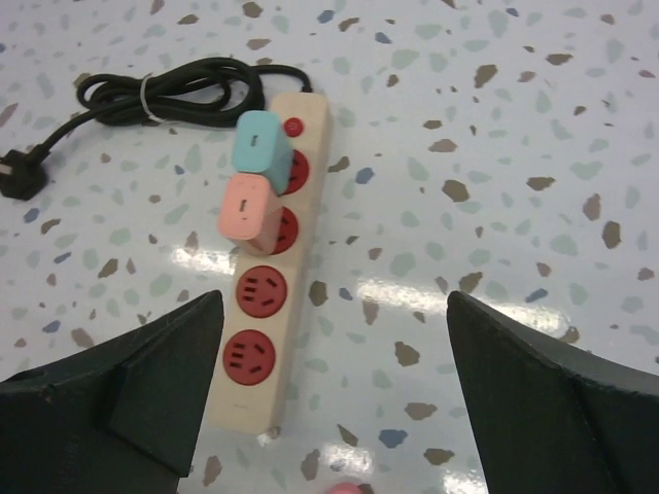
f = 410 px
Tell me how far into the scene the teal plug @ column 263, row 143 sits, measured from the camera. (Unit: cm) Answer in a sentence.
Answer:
The teal plug @ column 263, row 143 appears at a camera distance of 26 centimetres.
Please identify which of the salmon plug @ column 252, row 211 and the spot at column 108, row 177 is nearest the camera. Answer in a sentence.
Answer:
Between the spot at column 108, row 177 and the salmon plug @ column 252, row 211, the nearer to the camera turns out to be the salmon plug @ column 252, row 211.
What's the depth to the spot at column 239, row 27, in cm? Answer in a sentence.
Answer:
The spot at column 239, row 27 is at a depth of 37 centimetres.
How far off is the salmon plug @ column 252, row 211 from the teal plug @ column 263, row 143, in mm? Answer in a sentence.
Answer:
The distance from the teal plug @ column 263, row 143 to the salmon plug @ column 252, row 211 is 45 millimetres.
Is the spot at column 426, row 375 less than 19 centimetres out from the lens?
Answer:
No
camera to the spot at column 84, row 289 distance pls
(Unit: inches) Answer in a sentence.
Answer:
In this image, the depth of the spot at column 84, row 289 is roughly 13 inches.
